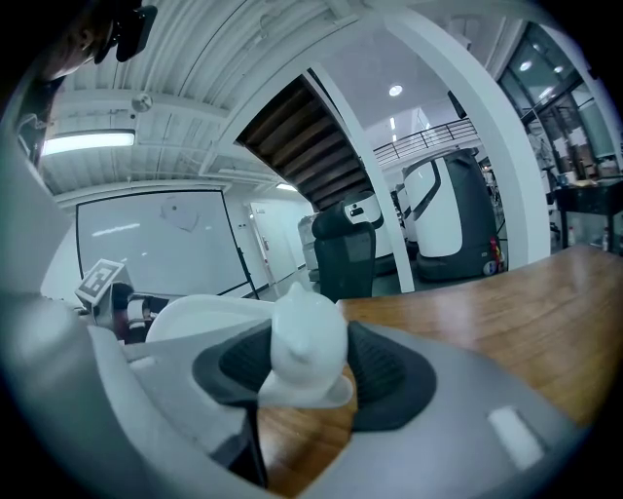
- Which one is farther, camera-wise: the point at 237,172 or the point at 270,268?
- The point at 270,268.
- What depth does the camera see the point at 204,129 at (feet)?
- ~4.7 ft.
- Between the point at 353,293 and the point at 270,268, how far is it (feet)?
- ~9.7 ft.
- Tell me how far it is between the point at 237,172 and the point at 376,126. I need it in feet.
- ~18.5 ft.
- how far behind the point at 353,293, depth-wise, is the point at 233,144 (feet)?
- ~3.2 ft.
